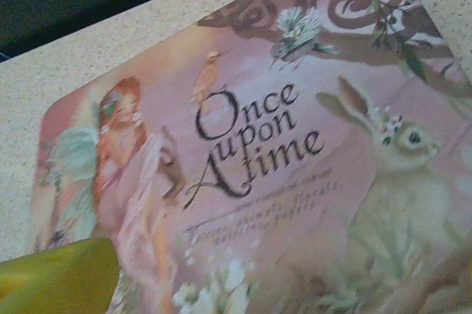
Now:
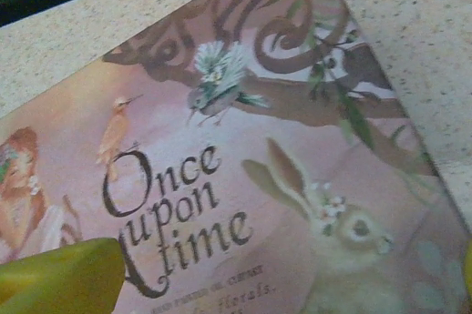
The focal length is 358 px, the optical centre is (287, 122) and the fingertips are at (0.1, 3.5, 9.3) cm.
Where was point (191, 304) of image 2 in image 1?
[270, 200]
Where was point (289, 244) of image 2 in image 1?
[354, 152]
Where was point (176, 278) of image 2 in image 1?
[257, 182]
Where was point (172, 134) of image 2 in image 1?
[257, 77]
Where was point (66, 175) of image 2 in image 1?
[164, 111]
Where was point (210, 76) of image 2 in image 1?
[290, 33]
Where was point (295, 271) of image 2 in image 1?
[359, 172]
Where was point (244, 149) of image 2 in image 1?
[318, 85]
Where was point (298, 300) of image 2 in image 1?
[361, 193]
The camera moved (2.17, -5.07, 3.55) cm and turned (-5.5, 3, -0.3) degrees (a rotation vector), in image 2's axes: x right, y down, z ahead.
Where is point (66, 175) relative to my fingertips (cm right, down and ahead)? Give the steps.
Match in image 1: (164, 111)
Lens distortion: small
Without the rotation = (164, 111) rotated by (5.5, -3, 0.3) degrees = (142, 75)
Shift in y = 75 - 175 = -100 px
Pixels from centre = 75 - 122 = -47 px
Depth = (focal length * move down - pixels from centre * move ahead) / shift = (358 * (-5.07) - (-47) * 3.55) / (-100) = (-1815.06 - (-166.85)) / (-100) = -1648.21 / (-100) = 16.5 cm
Right of the camera = (x - centre x) * depth / focal length = (66 - 287) * 16.5 / 358 = -10.2 cm
Down from the camera = (y - centre y) * depth / focal length = (175 - 122) * 16.5 / 358 = 2.4 cm
From the fingertips = (right, down, depth) - fingertips = (-10.2, 2.4, 16.5) - (0.1, 3.5, 9.3) = (-10.3, -1.1, 7.2) cm
Between the fingers? no
